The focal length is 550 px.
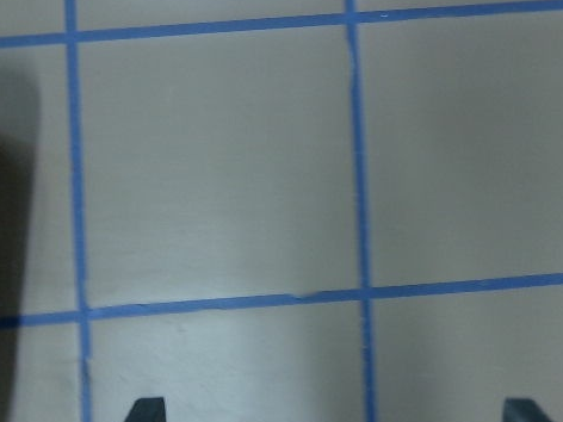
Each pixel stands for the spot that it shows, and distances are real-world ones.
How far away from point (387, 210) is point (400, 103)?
0.09 m

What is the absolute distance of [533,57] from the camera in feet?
1.57

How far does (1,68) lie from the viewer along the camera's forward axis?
1.555 feet

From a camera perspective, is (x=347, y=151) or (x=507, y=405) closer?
(x=507, y=405)

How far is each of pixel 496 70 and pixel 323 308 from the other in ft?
0.83

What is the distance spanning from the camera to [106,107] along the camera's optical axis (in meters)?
0.47

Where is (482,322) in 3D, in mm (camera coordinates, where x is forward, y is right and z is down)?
(471, 172, 96)

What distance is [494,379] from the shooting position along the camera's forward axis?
470 mm

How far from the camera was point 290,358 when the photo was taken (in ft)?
1.54

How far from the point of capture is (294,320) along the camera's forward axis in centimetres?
47.1

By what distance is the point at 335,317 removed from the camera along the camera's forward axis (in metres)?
0.47

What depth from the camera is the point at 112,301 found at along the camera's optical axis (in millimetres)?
470

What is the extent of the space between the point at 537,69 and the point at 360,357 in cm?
29.1

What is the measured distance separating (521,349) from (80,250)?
386mm

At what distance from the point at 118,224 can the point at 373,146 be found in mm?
228

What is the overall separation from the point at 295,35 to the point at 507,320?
0.30 metres

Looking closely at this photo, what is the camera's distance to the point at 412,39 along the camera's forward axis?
0.48 m

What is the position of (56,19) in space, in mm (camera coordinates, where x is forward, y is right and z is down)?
(476, -192, -164)

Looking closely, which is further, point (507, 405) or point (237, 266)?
point (237, 266)

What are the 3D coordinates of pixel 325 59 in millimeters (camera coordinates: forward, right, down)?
(476, 37, -131)
